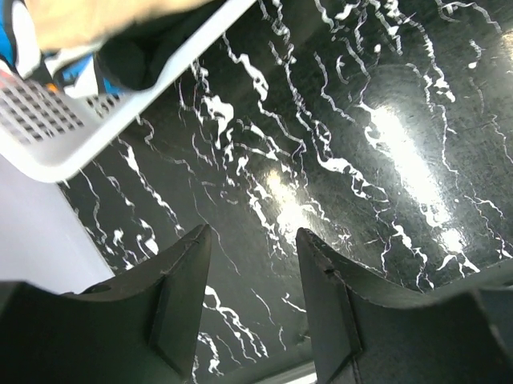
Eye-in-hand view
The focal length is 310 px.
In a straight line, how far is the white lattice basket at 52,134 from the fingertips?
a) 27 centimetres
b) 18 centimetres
a)
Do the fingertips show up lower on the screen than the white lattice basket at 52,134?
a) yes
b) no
a)
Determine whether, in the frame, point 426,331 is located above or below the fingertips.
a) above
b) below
b)
